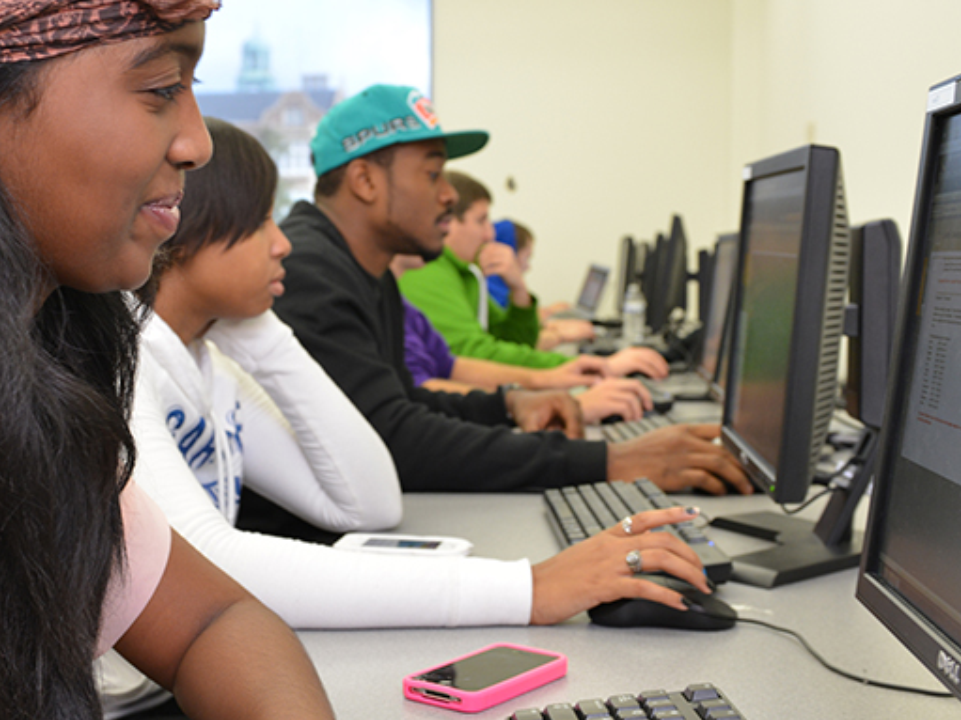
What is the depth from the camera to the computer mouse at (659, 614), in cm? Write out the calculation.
Edges: (587, 611), (737, 617)
Physical size across the line of sight ≈ 13.6 cm
Apparent size = √((737 - 587)² + (617 - 611)²) = 150 px
Focal length ≈ 1220 px
Distance from the camera = focal length · physical size / apparent size = 1220 · 13.6 / 150 = 110.6 cm
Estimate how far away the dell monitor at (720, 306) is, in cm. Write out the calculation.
Edges: (727, 232), (708, 395)
Physical size across the line of sight ≈ 35.7 cm
Apparent size = √((727 - 708)² + (395 - 232)²) = 164 px
Distance from the camera = focal length · physical size / apparent size = 1220 · 35.7 / 164 = 265.6 cm
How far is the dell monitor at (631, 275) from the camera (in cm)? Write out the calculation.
Edges: (631, 235), (623, 311)
Physical size across the line of sight ≈ 35.7 cm
Apparent size = √((631 - 623)² + (311 - 235)²) = 76 px
Distance from the camera = focal length · physical size / apparent size = 1220 · 35.7 / 76 = 573.1 cm
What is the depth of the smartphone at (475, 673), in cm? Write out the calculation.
Edges: (421, 702), (557, 653)
Physical size across the line of sight ≈ 11.2 cm
Apparent size = √((557 - 421)² + (702 - 653)²) = 145 px
Distance from the camera = focal length · physical size / apparent size = 1220 · 11.2 / 145 = 94.2 cm
